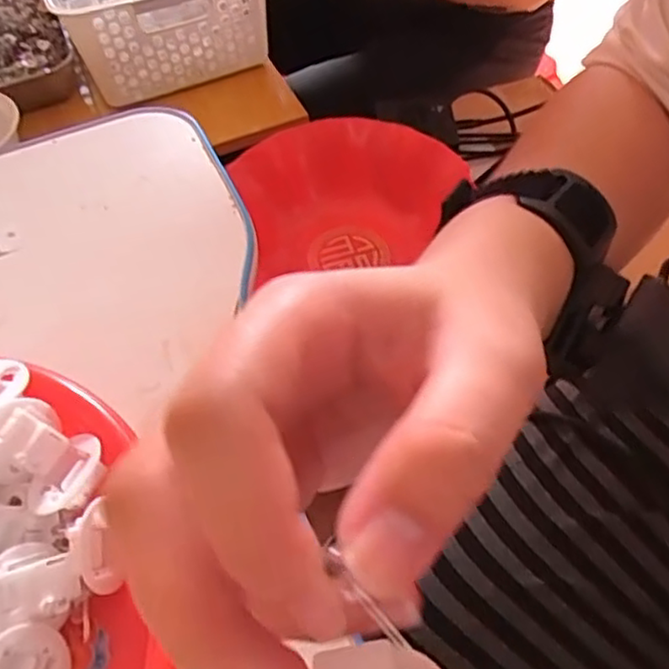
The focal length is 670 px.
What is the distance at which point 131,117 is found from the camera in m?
0.436

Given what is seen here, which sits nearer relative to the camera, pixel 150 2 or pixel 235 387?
pixel 235 387

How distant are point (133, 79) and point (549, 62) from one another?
2.295 ft

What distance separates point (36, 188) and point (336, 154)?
305mm

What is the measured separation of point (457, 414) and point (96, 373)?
245 mm

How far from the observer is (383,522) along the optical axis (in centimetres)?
11.3

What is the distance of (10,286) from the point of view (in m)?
0.364

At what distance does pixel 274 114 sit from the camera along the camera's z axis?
2.546 feet

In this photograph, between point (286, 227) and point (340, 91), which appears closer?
point (286, 227)

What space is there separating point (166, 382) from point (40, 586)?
11.4 centimetres

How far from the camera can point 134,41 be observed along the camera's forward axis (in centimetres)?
62.9

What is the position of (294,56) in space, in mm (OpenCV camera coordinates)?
(-48, -339, 801)

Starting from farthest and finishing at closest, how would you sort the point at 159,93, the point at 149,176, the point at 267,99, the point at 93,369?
the point at 267,99
the point at 159,93
the point at 149,176
the point at 93,369

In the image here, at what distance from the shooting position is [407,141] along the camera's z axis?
625mm

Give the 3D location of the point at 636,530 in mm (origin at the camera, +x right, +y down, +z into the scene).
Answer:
(147, 95, 326)

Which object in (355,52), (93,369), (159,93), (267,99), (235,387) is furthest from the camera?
(355,52)

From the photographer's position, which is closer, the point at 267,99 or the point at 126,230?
the point at 126,230

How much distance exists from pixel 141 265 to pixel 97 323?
47 mm

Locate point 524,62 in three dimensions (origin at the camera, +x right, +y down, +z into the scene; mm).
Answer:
(266, -381, 910)

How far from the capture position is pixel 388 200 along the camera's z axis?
0.633 meters

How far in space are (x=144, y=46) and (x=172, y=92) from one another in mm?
60

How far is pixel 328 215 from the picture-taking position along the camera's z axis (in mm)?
630

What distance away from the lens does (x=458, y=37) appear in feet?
2.822
